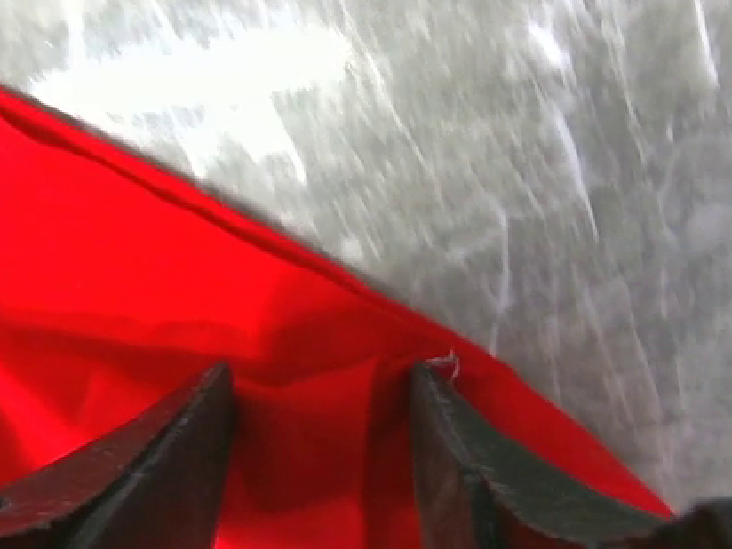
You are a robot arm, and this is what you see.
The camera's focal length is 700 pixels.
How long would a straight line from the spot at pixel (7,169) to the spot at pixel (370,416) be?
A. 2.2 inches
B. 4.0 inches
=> B
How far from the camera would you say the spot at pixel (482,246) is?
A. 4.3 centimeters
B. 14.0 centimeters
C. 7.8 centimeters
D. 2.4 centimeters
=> B
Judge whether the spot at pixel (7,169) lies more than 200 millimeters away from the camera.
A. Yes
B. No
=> B
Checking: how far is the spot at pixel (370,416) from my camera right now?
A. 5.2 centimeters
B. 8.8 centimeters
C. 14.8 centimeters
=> C
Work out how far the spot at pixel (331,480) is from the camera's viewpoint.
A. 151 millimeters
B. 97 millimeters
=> A
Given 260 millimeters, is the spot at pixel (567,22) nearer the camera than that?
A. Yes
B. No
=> A
